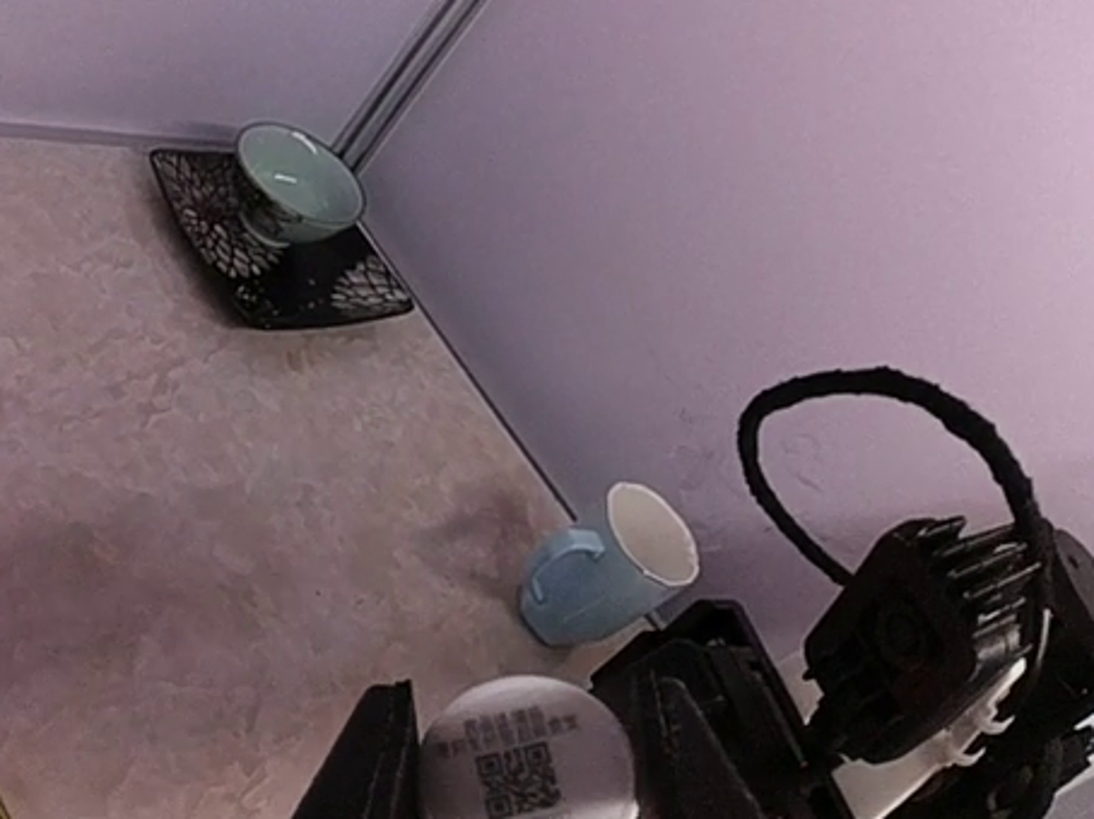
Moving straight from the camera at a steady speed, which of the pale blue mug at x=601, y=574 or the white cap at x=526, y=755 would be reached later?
the pale blue mug
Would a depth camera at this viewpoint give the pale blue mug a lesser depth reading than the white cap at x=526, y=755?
no
